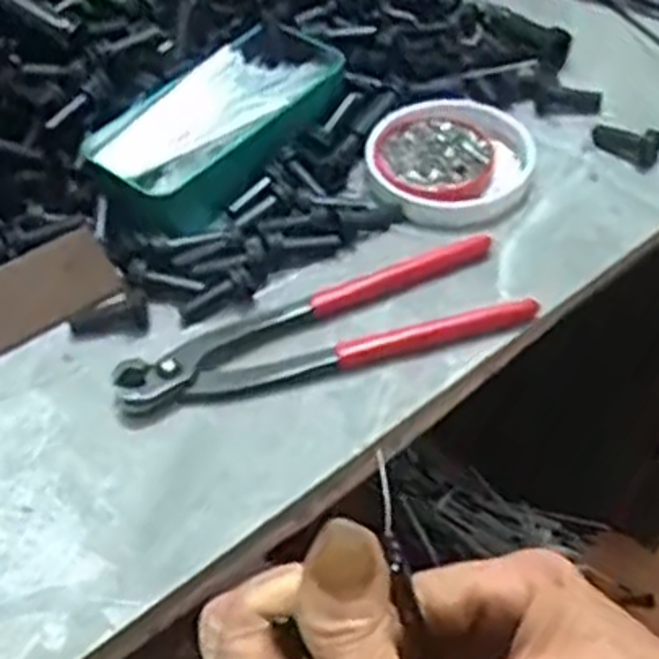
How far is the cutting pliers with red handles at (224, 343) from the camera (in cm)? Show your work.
Endpoints: (113, 383), (487, 257)
Real span ~ 18.4 cm
Span in the image = sqrt((487 - 113)**2 + (383 - 257)**2) = 395 px
Focal length ~ 990 px
Depth = focal length * real span / span in the image = 990 * 18.4 / 395 = 46.1 cm
